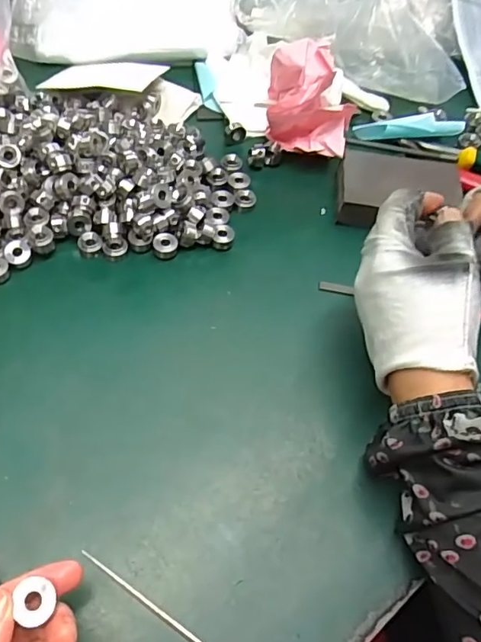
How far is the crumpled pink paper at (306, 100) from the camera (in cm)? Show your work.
Edge pixels: (309, 38), (309, 153)
Actual size ≈ 10.4 cm
Size in pixels = 153 - 38 = 115 px
Focal length ≈ 520 px
Depth = focal length * actual size / size in pixels = 520 * 10.4 / 115 = 47.0 cm
